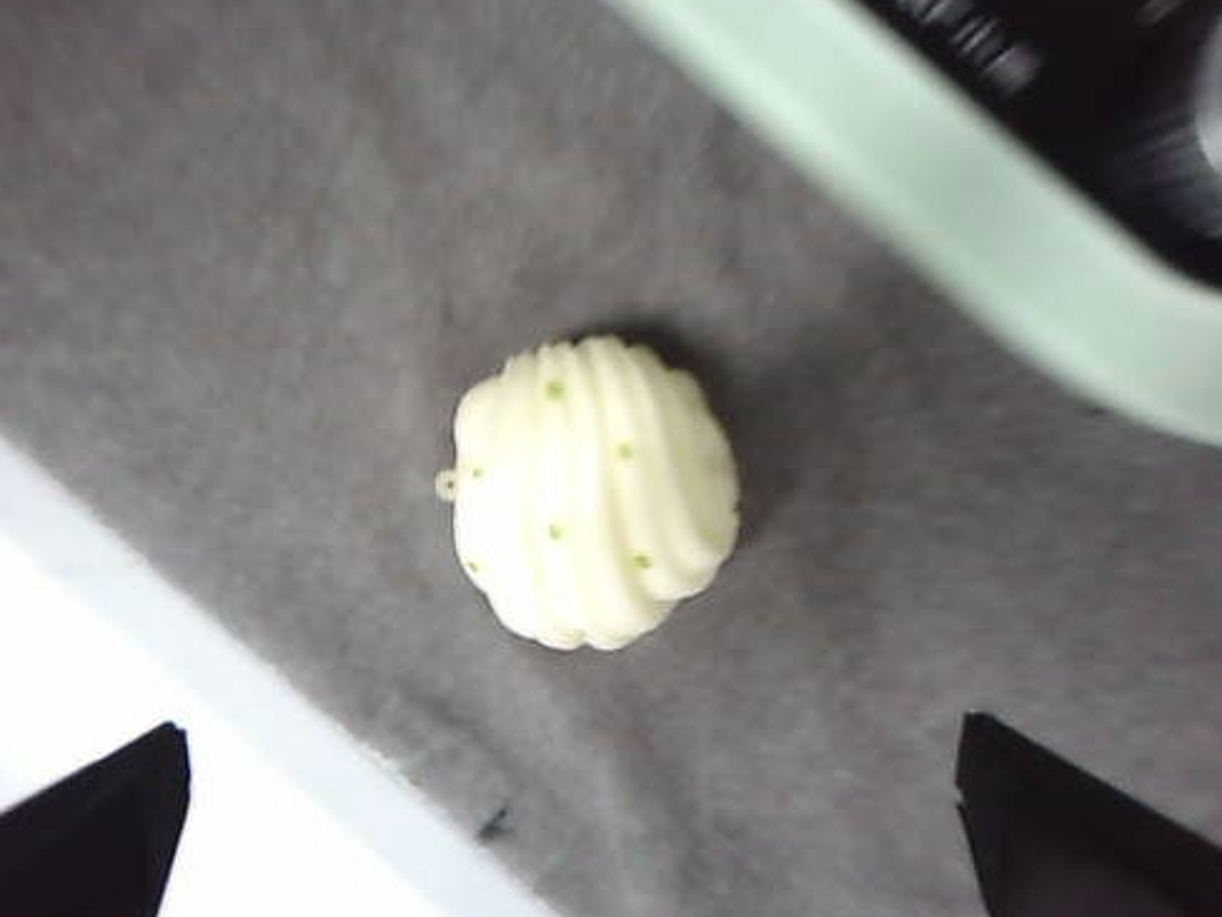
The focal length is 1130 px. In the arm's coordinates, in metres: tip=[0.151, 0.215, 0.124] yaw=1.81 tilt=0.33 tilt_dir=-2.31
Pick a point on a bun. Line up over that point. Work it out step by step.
Bun: pixel (597, 492)
Going straight down, the gripper lands at: (659, 609)
Offset right in the picture ≈ -0.012 m
Offset up in the picture ≈ 0.020 m
Picture right, in the arm's axes = (cos(yaw), sin(yaw)) = (cos(1.81), sin(1.81)) = (-0.237, 0.972)
Picture up, in the arm's axes = (-sin(yaw), cos(yaw)) = (-0.972, -0.237)
Move = offset right × picture right + offset up × picture up = -0.012 × (-0.237, 0.972) + 0.020 × (-0.972, -0.237) = (-0.017, -0.016) m
New position = tip + move = (0.151, 0.215) + (-0.017, -0.016) = (0.134, 0.199) m
Length of the move = √((-0.017)² + (-0.016)²) = 0.023 m
Lined up already (within 0.02 m)? 0.023 ≥ 0.02, so no
